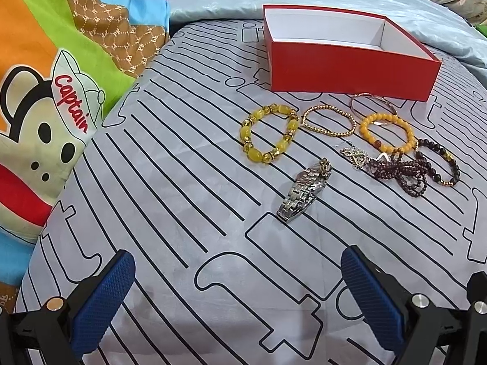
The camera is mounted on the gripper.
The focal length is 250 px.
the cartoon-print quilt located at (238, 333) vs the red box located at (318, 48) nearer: The cartoon-print quilt
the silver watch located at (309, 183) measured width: 2.2 centimetres
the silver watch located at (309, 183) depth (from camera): 20.0 centimetres
